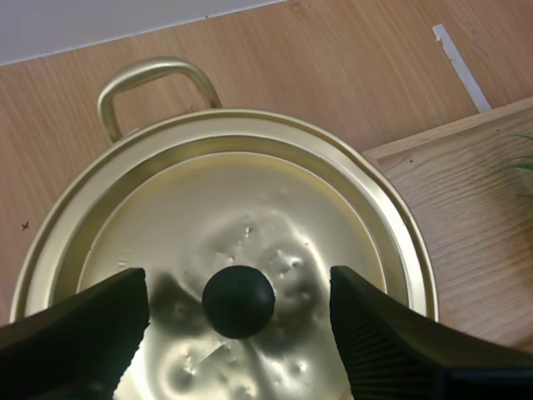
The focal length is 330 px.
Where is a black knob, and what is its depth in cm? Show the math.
Location: (237, 302)
Edge pixels: (223, 269), (255, 334)
Size in pixels = sqrt((255 - 223)**2 + (334 - 269)**2) = 72 px
Physical size ~ 2.5 cm
Distance = focal length * physical size / size in pixels = 330 * 2.5 / 72 = 11.5 cm
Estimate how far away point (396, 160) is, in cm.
22.8
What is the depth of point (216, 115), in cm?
14.8
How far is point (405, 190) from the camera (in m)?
0.223
